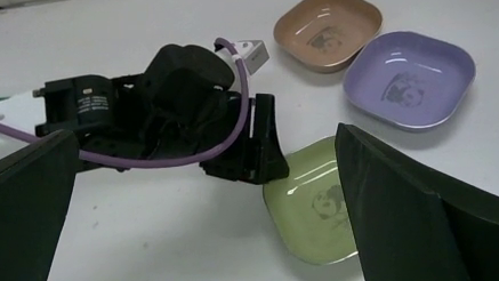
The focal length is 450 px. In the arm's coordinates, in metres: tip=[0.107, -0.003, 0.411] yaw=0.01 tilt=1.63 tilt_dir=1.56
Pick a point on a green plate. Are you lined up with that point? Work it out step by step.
Green plate: pixel (322, 200)
Spot straight below the gripper: below the image
Error right in the image: about 0.001 m
Error up in the image: about 0.176 m
Image right, in the arm's axes = (cos(yaw), sin(yaw)) = (cos(0.01), sin(0.01)) = (1.000, 0.010)
Image up, in the arm's axes = (-sin(yaw), cos(yaw)) = (-0.010, 1.000)
Move = error right * image right + error up * image up = 0.001 * (1.000, 0.010) + 0.176 * (-0.010, 1.000) = (-0.001, 0.176) m
Target = tip + move = (0.107, -0.003) + (-0.001, 0.176) = (0.106, 0.173) m
Length of the move = sqrt((-0.001)^2 + 0.176^2) = 0.176 m
Lined up (within 0.02 m)? 0.176 >= 0.02, so no
